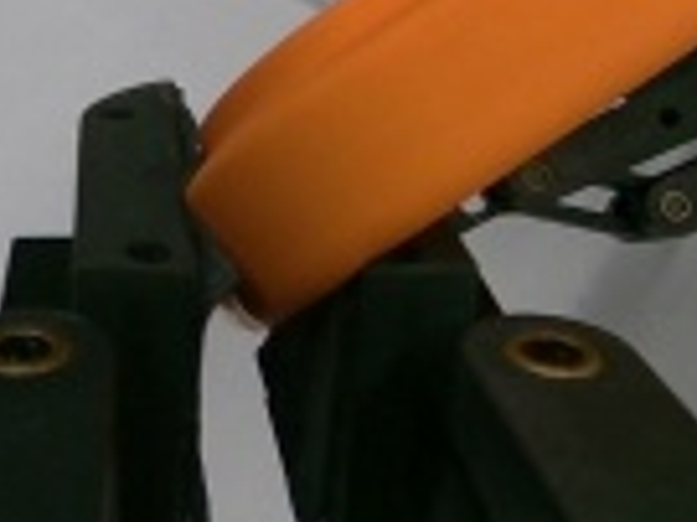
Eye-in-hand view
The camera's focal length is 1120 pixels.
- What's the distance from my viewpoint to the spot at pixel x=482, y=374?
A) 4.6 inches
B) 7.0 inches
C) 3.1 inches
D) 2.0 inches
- C) 3.1 inches
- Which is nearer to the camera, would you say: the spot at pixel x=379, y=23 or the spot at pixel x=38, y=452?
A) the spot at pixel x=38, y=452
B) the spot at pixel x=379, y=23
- A) the spot at pixel x=38, y=452
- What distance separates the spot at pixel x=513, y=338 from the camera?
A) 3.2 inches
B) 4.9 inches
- A) 3.2 inches
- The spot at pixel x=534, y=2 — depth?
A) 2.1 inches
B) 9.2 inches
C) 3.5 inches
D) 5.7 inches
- C) 3.5 inches
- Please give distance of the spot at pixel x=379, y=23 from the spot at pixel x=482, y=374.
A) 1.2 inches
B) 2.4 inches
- A) 1.2 inches
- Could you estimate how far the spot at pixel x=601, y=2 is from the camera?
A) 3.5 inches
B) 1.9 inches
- A) 3.5 inches
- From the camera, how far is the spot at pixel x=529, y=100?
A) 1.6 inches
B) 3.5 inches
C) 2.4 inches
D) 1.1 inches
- B) 3.5 inches
